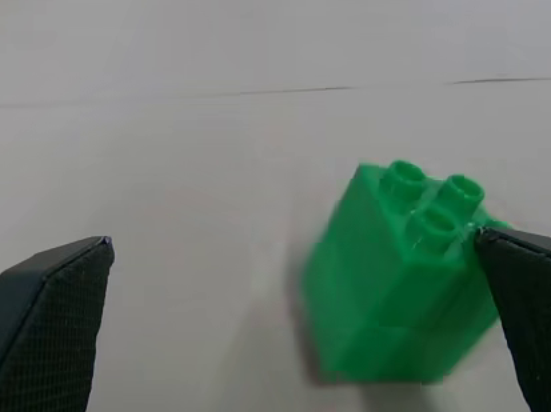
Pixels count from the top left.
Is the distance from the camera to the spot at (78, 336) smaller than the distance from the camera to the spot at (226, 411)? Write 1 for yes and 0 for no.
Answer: 1
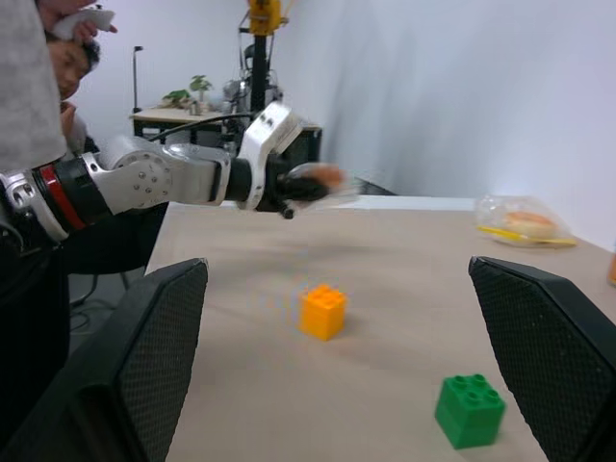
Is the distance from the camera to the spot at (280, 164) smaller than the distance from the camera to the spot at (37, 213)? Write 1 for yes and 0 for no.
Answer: 0
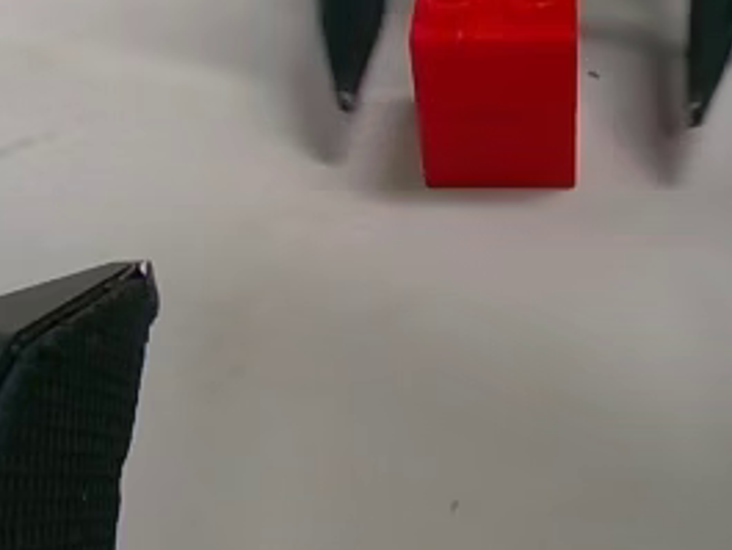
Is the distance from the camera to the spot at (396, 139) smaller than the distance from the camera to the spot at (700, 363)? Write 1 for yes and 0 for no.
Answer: 0
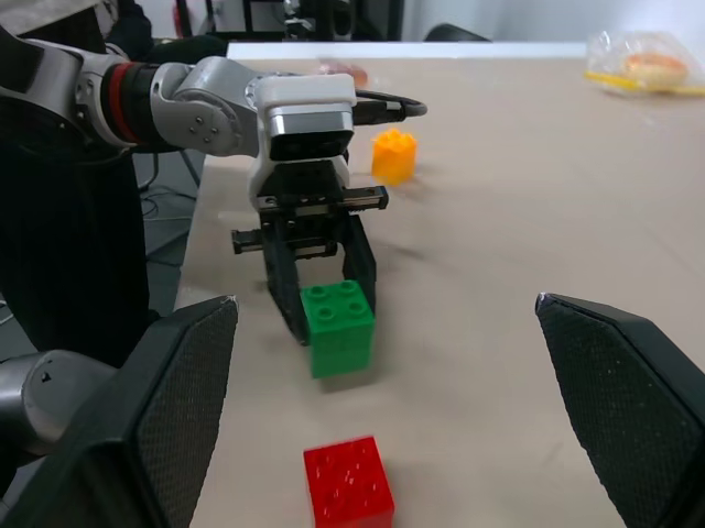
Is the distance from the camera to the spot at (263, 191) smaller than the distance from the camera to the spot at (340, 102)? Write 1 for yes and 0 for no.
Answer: 0
